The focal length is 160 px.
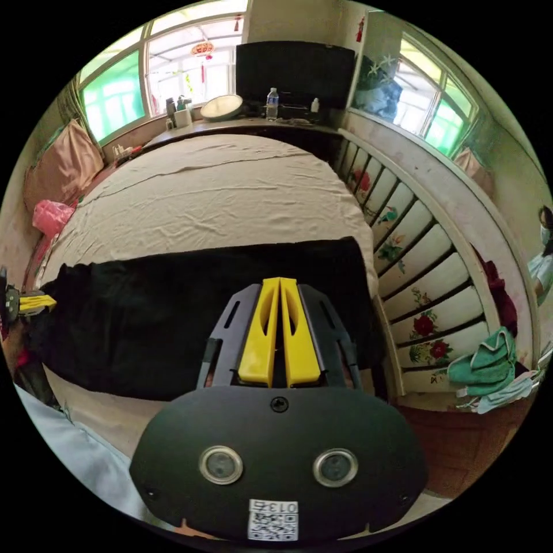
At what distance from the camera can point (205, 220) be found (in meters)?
0.407

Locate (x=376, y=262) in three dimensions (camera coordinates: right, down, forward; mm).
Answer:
(685, -120, 985)

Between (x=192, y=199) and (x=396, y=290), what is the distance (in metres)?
1.147

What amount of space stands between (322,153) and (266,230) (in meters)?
1.384

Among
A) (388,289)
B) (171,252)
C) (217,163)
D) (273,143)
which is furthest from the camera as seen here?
(388,289)

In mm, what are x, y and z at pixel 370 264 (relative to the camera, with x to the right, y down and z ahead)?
(248, -42, 385)

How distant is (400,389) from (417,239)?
1.006m

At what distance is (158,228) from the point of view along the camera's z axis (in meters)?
0.386

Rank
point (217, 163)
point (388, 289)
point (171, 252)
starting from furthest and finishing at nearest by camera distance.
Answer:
point (388, 289) → point (217, 163) → point (171, 252)

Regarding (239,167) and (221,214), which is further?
(239,167)

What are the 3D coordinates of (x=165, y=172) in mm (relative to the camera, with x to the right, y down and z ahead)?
(-524, -504, 546)

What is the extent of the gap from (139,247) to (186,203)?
0.202 metres

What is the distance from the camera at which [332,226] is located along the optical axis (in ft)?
1.422

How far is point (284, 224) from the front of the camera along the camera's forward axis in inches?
16.42

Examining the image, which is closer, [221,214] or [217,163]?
[221,214]

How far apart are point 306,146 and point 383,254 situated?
3.637ft

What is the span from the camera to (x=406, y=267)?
745 millimetres

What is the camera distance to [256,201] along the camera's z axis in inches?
18.02

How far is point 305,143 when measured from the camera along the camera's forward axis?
1084 mm

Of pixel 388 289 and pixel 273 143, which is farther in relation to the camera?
pixel 388 289

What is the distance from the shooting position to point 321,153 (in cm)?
118.7

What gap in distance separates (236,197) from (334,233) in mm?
319

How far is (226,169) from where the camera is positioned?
55.1cm
